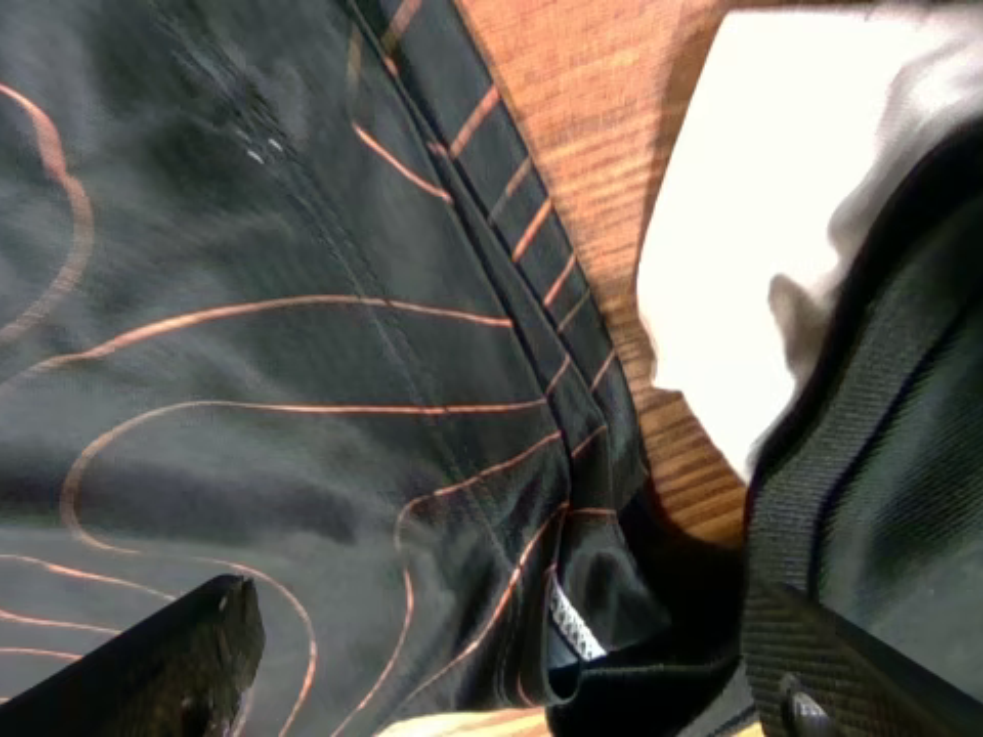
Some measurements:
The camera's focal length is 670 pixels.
Question: Which half, top or bottom, does the black garment at x=236, y=359 occupy after the frame is given a three-quarter turn clockwise?
Answer: Bottom

Question: Which way, left or right, should you tell someone standing behind the camera and facing the same way to turn so the white cloth at x=842, y=89 is straight ahead?
Answer: Right

Question: Swinging the camera left or right would put the black garment at x=236, y=359 closer to the centre of view. Which is it?
Answer: Left

